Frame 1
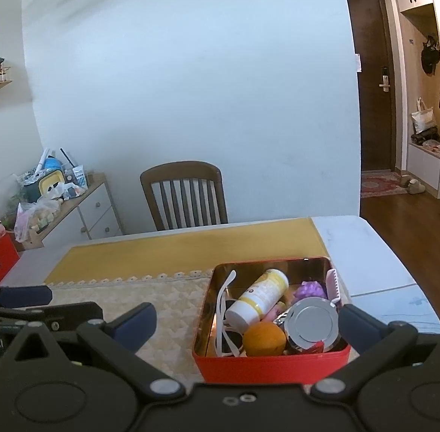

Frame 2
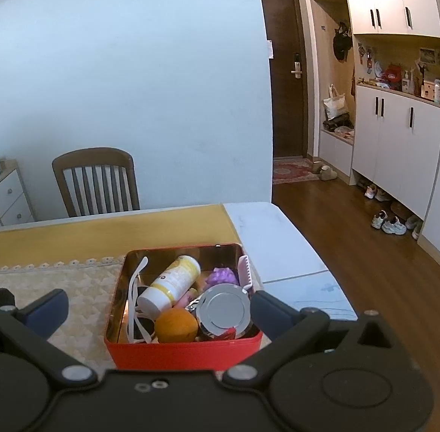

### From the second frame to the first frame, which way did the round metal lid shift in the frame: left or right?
Right

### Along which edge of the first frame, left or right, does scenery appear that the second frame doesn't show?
Left

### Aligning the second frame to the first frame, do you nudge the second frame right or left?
Right

